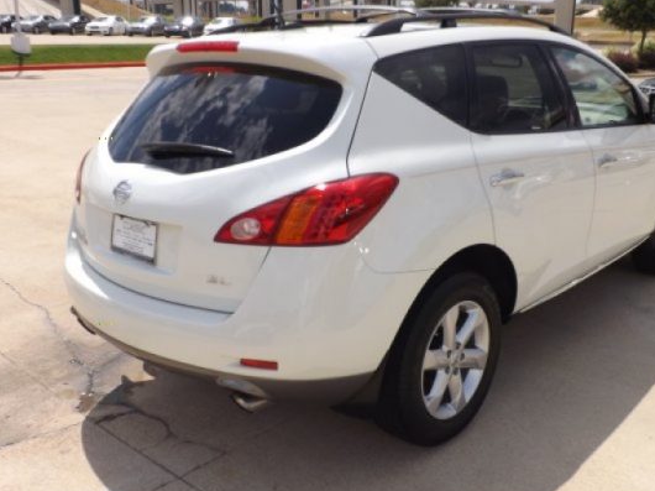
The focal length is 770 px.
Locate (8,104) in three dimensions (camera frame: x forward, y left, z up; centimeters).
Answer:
(1589, 649, 286)

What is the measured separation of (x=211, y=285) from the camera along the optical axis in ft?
9.56

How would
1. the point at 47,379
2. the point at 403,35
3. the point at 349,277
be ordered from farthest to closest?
the point at 47,379 > the point at 403,35 > the point at 349,277

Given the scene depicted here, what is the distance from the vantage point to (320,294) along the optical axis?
278cm

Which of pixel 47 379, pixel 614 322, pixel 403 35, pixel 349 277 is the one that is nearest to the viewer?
pixel 349 277

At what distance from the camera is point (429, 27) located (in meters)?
3.77

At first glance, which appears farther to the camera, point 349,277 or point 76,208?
point 76,208

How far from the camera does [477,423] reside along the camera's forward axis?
11.9 feet

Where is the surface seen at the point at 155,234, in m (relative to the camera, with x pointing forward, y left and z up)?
(3.09, 0.69, 0.04)

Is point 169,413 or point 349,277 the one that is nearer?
point 349,277

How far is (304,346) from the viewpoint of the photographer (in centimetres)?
280

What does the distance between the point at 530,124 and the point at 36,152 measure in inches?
322

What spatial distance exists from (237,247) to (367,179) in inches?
21.4

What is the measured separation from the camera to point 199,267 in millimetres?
2935

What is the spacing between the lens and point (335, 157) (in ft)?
9.47

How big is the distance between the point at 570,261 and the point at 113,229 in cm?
237

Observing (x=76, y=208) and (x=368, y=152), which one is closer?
(x=368, y=152)

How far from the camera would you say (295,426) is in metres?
3.67

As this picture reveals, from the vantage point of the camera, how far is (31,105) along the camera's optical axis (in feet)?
51.7

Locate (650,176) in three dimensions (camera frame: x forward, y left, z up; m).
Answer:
(4.84, -2.05, 0.44)

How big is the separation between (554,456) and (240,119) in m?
1.99

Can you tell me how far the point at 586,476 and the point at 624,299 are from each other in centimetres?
229

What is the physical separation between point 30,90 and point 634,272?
16.9 m
